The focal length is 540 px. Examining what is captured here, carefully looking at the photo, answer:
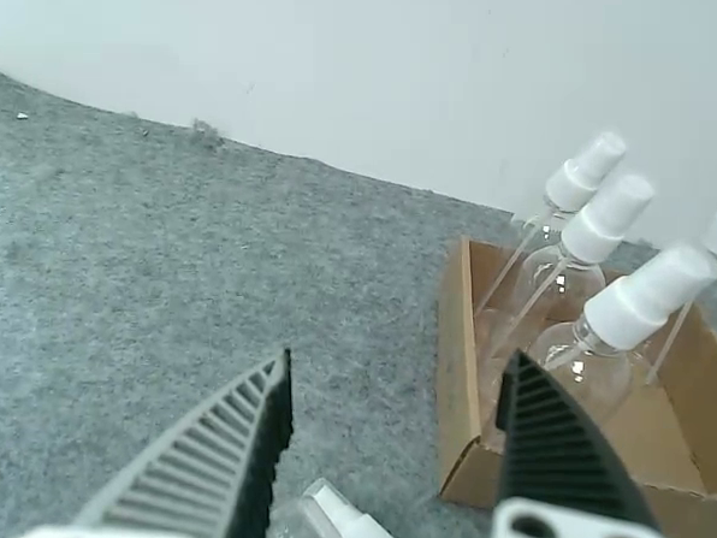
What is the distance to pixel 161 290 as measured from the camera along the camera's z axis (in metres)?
0.354

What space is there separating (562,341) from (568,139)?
338mm

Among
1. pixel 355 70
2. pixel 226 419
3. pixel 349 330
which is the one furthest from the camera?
pixel 355 70

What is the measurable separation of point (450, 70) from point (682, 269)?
0.364 m

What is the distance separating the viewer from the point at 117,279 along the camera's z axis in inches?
13.89

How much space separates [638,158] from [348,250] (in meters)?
0.303

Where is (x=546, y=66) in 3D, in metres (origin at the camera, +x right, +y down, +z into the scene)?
(0.166, -0.179, 0.488)

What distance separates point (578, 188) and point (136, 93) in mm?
460

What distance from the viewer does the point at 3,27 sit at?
560 mm

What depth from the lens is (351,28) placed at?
19.56 inches

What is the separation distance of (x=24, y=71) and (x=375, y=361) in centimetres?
51.3

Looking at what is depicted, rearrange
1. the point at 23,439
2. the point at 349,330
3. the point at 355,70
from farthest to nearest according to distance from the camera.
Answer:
the point at 355,70 → the point at 349,330 → the point at 23,439

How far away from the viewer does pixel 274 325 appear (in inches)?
13.74

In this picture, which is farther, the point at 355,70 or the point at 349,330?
the point at 355,70

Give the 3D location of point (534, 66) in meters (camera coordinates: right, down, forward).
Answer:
(0.156, -0.179, 0.490)

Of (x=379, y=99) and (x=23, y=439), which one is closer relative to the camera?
(x=23, y=439)

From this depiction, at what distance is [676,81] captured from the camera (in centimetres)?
47.0

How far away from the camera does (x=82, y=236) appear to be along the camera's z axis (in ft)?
1.238

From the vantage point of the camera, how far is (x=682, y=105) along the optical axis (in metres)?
0.481

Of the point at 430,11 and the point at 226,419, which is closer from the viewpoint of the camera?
the point at 226,419

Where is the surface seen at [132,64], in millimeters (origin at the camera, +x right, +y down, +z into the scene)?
(-226, -205, 547)

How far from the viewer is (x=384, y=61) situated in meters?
0.510

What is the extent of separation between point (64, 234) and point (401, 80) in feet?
1.053
